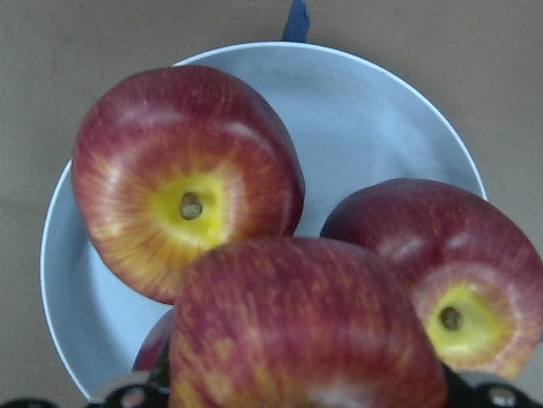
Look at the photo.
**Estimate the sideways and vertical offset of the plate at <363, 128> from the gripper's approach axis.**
Right 0.037m and up 0.059m

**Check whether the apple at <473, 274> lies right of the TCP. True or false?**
True

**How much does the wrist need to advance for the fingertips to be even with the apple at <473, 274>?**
0.008m

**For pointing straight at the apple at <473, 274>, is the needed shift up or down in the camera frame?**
Up

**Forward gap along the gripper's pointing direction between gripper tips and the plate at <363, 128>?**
0.071m

